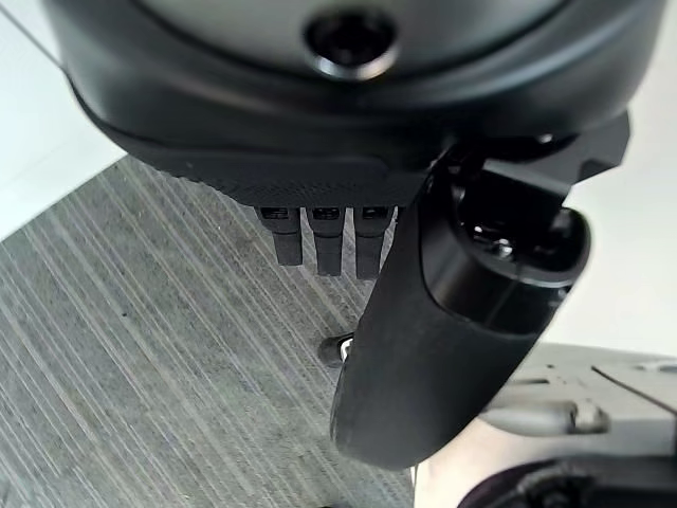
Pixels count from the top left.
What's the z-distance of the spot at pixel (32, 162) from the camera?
0.489 m.
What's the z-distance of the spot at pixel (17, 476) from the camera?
0.538 m.
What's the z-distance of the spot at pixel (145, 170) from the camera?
0.592 m.
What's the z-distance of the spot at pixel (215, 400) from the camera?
0.569 m.
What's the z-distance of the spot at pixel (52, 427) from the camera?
0.547 m.
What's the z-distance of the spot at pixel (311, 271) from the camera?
0.598 m.
